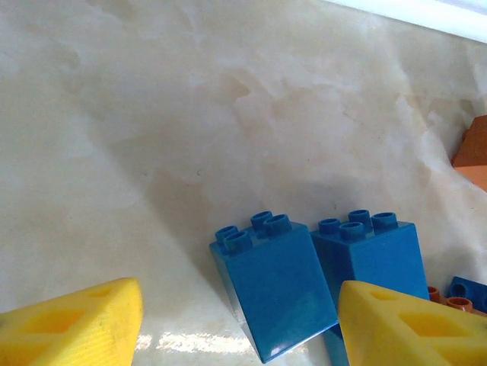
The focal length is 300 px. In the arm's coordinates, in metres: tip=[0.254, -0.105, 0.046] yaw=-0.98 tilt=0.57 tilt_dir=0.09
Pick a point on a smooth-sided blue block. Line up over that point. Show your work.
Smooth-sided blue block: pixel (268, 263)
Spot straight below the gripper: (237, 290)
Error right in the image ≈ 0.011 m
Error up in the image ≈ 0.009 m
Image right, in the arm's axes = (cos(yaw), sin(yaw)) = (cos(-0.98), sin(-0.98)) = (0.557, -0.830)
Image up, in the arm's axes = (-sin(yaw), cos(yaw)) = (0.830, 0.557)
Move = error right * image right + error up * image up = 0.011 * (0.557, -0.830) + 0.009 * (0.830, 0.557) = (0.014, -0.004) m
New position = tip + move = (0.254, -0.105) + (0.014, -0.004) = (0.268, -0.109) m
Length of the move = sqrt(0.014^2 + (-0.004)^2) = 0.015 m
Lined up already (within 0.02 m)? 0.015 < 0.02, so yes
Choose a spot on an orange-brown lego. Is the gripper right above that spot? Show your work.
Orange-brown lego: pixel (469, 162)
Spot straight below the gripper: (237, 290)
Error right in the image ≈ 0.126 m
Error up in the image ≈ 0.050 m
Image right, in the arm's axes = (cos(yaw), sin(yaw)) = (cos(-0.98), sin(-0.98)) = (0.557, -0.830)
Image up, in the arm's axes = (-sin(yaw), cos(yaw)) = (0.830, 0.557)
Move = error right * image right + error up * image up = 0.126 * (0.557, -0.830) + 0.050 * (0.830, 0.557) = (0.112, -0.077) m
New position = tip + move = (0.254, -0.105) + (0.112, -0.077) = (0.366, -0.182) m
Length of the move = sqrt(0.112^2 + (-0.077)^2) = 0.136 m
Lined up (within 0.02 m)? 0.136 >= 0.02, so no
